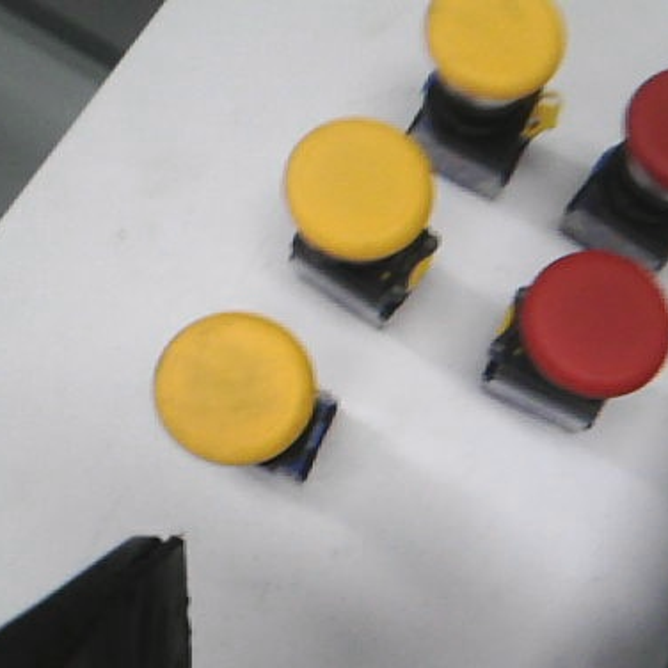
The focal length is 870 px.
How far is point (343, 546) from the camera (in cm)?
27.2
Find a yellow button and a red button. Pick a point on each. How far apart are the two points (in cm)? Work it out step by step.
Yellow button: pixel (233, 382), depth ≈ 20.6 cm
Red button: pixel (594, 311), depth ≈ 21.6 cm
Offset across the image ≈ 8.9 cm
Depth offset = 21.6 - 20.6 = 1.0 cm
Straight-line distance = √(offset across the image² + depth offset²) = √(8.9² + 1.0²) = 9.0 cm
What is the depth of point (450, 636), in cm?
26.9
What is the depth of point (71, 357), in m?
0.277
